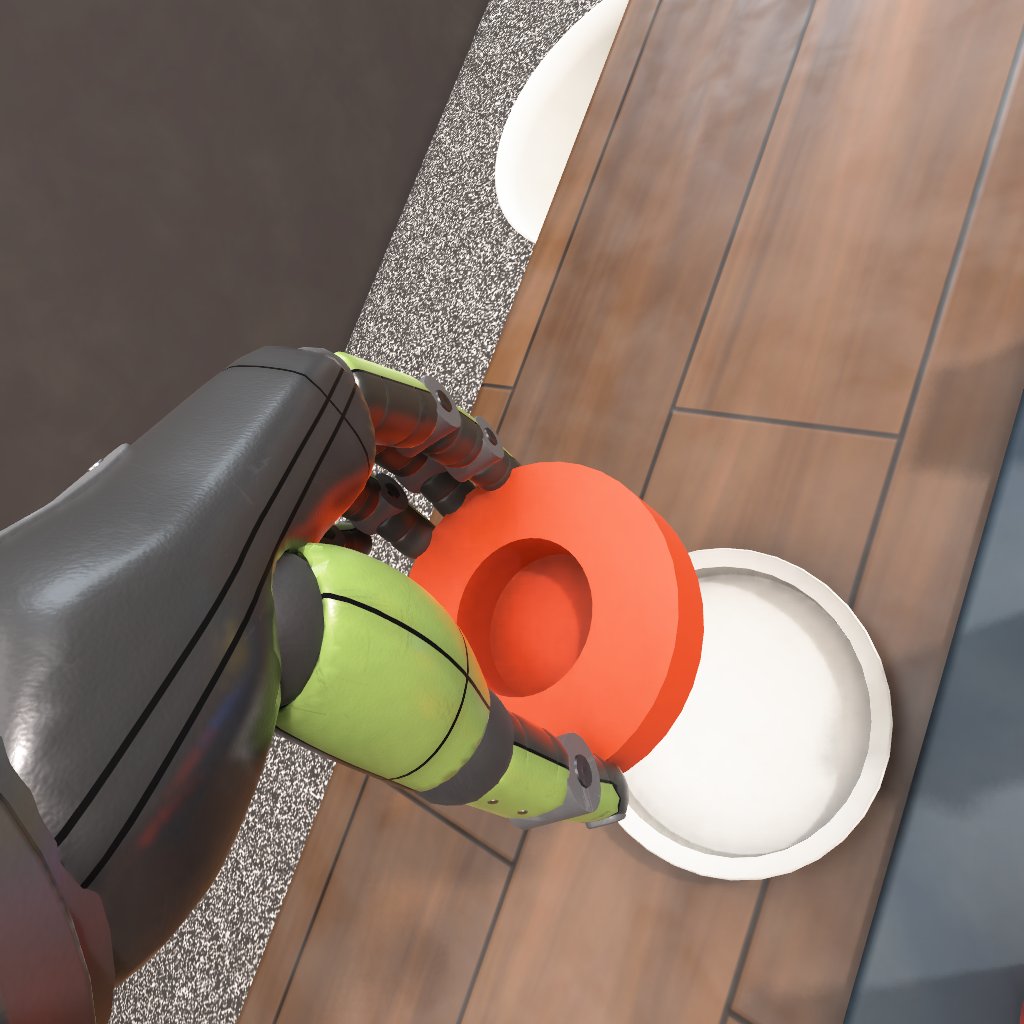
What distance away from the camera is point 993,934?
213mm

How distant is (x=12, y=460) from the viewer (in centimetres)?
133.5

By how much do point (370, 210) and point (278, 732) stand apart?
1.931 metres

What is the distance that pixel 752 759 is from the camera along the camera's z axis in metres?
0.270

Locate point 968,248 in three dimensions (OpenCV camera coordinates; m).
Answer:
(0.184, -0.106, 0.285)

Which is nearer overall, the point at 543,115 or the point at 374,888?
the point at 374,888

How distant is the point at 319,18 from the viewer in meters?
1.615

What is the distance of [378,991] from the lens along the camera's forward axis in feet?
1.089

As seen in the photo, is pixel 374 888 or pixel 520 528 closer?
pixel 520 528

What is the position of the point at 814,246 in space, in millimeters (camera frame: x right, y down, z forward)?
(139, -122, 324)

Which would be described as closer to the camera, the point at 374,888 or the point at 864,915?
the point at 864,915

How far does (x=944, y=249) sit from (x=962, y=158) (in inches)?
1.71

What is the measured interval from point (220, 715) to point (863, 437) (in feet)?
0.908

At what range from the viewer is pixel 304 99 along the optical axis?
1628 millimetres

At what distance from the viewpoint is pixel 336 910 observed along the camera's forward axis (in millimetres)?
359

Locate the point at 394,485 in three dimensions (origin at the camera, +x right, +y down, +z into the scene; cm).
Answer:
(-3.6, -0.8, 21.8)

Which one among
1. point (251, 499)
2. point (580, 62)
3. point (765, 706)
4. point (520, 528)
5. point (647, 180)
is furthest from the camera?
point (580, 62)

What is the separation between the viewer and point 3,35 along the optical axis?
1200 mm

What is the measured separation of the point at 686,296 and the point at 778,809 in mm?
238

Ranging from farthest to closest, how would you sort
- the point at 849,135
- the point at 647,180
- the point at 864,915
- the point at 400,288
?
the point at 400,288, the point at 647,180, the point at 849,135, the point at 864,915

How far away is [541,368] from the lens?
39.4 centimetres

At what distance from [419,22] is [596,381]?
74.75 inches

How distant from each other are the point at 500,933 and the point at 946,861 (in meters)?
0.180
